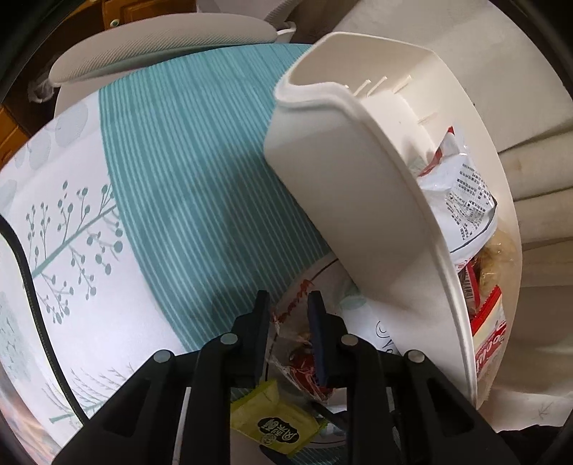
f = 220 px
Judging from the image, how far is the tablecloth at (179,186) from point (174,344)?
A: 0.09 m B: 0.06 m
A
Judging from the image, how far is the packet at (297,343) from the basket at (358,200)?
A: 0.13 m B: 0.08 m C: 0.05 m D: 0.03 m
B
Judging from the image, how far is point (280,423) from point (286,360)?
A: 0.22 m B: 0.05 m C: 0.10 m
B
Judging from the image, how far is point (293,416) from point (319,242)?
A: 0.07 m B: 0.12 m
B
